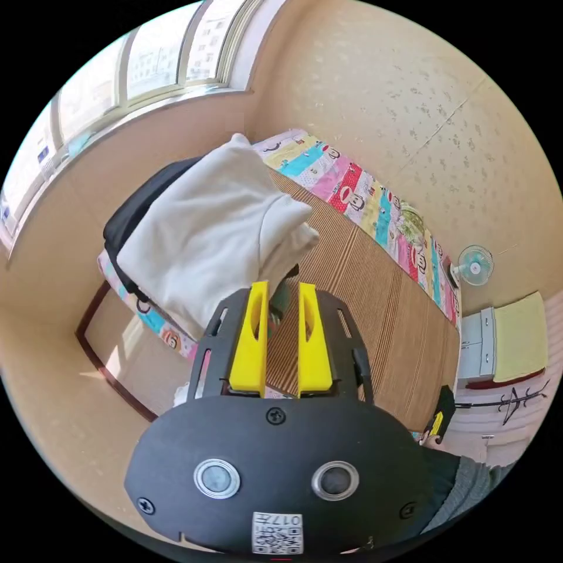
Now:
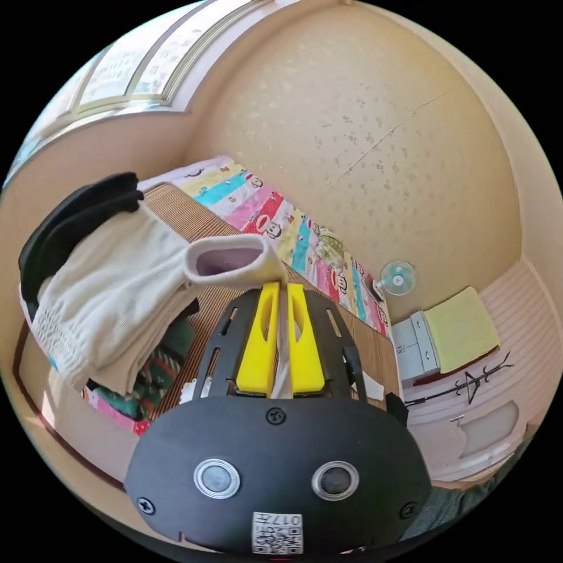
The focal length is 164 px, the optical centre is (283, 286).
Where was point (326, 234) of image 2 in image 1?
[407, 209]
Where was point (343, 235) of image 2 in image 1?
[425, 211]
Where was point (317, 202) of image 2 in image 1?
[398, 174]
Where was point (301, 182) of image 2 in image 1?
[381, 152]
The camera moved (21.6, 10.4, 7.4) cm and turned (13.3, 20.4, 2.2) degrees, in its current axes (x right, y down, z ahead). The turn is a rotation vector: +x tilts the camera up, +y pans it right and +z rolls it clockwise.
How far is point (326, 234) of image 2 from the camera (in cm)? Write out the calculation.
Match in image 1: (407, 209)
Lens distortion: too large to triangulate
Depth ≈ 171.6 cm
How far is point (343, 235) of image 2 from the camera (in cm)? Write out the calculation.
Match in image 1: (425, 211)
Lens distortion: too large to triangulate
Depth ≈ 189.7 cm
